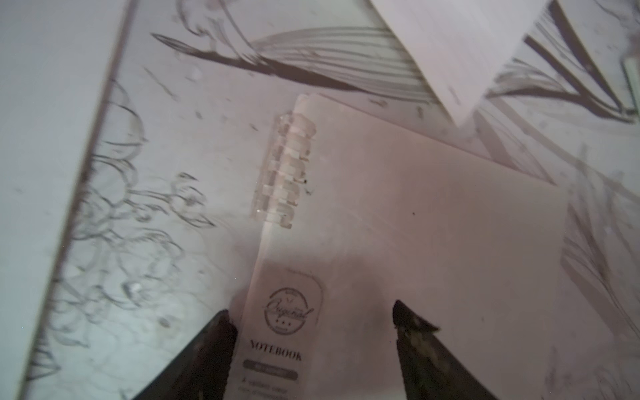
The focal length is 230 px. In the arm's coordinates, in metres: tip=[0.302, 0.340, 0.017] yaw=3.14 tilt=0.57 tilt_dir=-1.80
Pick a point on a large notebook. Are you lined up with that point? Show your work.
Large notebook: at (394, 217)
Going straight down, the gripper lands at: (313, 316)
Gap right in the image: about 0.040 m
Gap up in the image: about 0.043 m
Image right, in the arm's axes = (cos(yaw), sin(yaw)) = (cos(3.14), sin(3.14)) = (-1.000, 0.002)
Image up, in the arm's axes = (-sin(yaw), cos(yaw)) = (-0.002, -1.000)
Move = gap right * image right + gap up * image up = 0.040 * (-1.000, 0.002) + 0.043 * (-0.002, -1.000) = (-0.040, -0.043) m
Target = tip + move = (0.302, 0.340) + (-0.040, -0.043) = (0.262, 0.297) m
Length of the move = sqrt((-0.040)^2 + (-0.043)^2) = 0.059 m
Lined up (within 0.02 m)? 0.059 >= 0.02, so no
